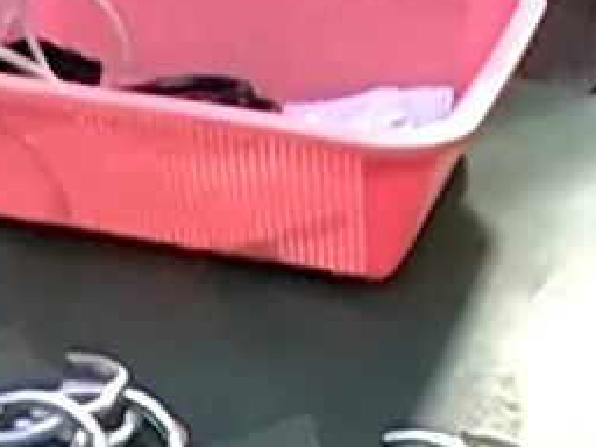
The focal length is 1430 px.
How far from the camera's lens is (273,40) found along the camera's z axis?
75.8 centimetres

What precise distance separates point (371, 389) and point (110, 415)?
0.108 m

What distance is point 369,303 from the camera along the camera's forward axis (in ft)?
1.884

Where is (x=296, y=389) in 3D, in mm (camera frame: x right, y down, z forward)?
(0, 61, 527)

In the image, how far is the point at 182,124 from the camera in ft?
1.813

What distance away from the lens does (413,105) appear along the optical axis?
674 millimetres

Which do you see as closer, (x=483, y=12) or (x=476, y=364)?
(x=476, y=364)

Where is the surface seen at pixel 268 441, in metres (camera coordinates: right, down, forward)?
(-0.010, 0.075, 0.493)

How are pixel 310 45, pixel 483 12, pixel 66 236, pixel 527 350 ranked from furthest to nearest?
1. pixel 310 45
2. pixel 483 12
3. pixel 66 236
4. pixel 527 350

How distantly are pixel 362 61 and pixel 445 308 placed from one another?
200 mm

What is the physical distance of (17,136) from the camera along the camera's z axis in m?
0.587

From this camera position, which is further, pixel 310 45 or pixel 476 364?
pixel 310 45

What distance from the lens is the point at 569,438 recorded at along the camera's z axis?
49.8 centimetres

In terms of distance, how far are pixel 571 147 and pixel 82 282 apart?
270 mm

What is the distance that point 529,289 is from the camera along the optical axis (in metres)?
0.584

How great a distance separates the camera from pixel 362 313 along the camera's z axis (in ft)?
1.869

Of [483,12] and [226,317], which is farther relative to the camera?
[483,12]

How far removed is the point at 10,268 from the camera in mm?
600

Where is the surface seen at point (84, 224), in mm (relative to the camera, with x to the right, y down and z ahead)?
(-90, 0, 606)

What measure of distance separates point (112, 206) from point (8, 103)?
0.060 m

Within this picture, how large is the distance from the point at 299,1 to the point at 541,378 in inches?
11.40

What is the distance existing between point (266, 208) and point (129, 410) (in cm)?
12.1

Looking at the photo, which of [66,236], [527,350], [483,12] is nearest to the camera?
[527,350]
